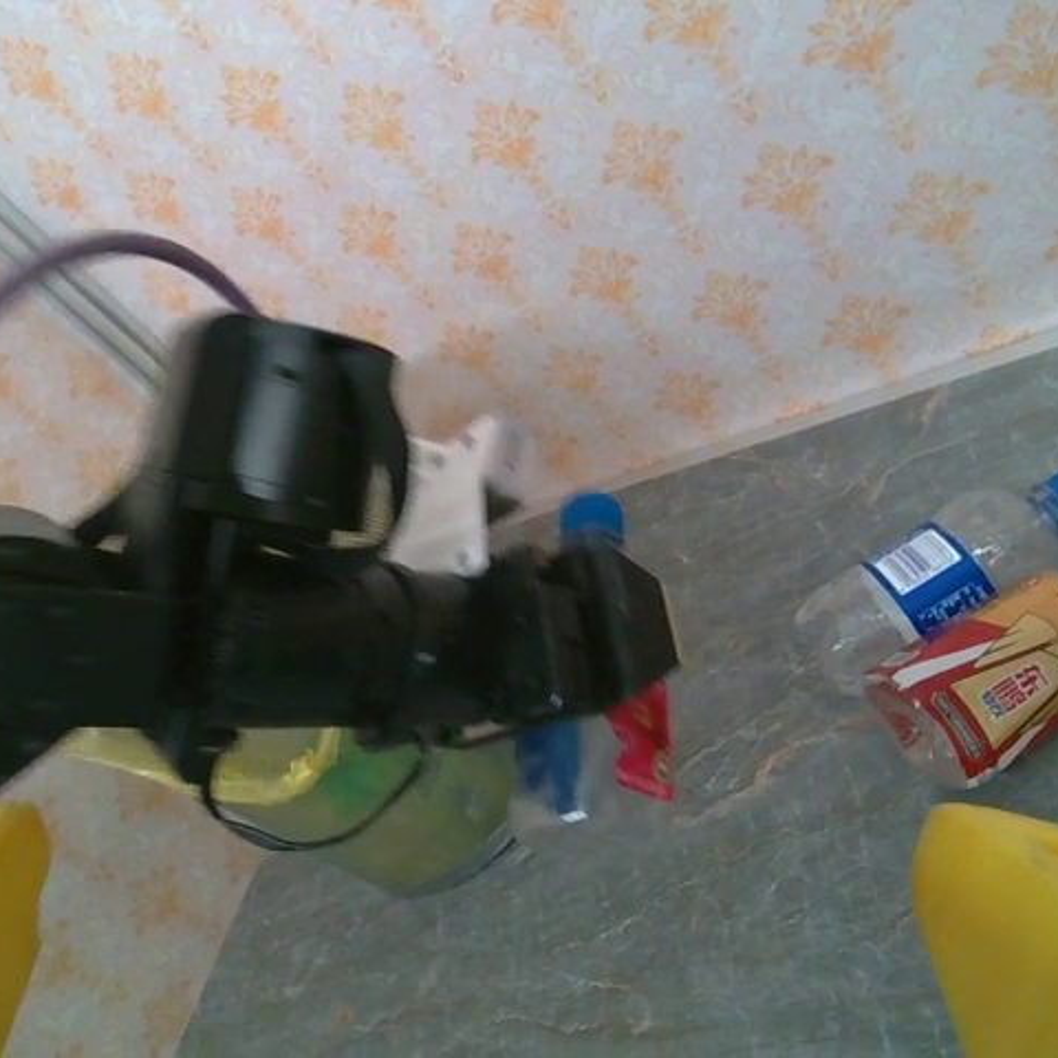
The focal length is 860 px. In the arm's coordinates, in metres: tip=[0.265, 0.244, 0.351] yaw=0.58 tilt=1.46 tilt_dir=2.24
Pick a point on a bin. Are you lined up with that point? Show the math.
Bin: at (406, 805)
Spot straight below the gripper: below the image
Error right in the image ≈ -0.251 m
Error up in the image ≈ 0.268 m
Image right, in the arm's axes = (cos(yaw), sin(yaw)) = (cos(0.58), sin(0.58)) = (0.836, 0.548)
Image up, in the arm's axes = (-sin(yaw), cos(yaw)) = (-0.548, 0.836)
Move = error right × image right + error up × image up = -0.251 × (0.836, 0.548) + 0.268 × (-0.548, 0.836) = (-0.357, 0.086) m
Target = tip + move = (0.265, 0.244) + (-0.357, 0.086) = (-0.092, 0.330) m
Distance to move = √((-0.357)² + 0.086²) = 0.367 m
Lined up (within 0.02 m)? 0.367 ≥ 0.02, so no
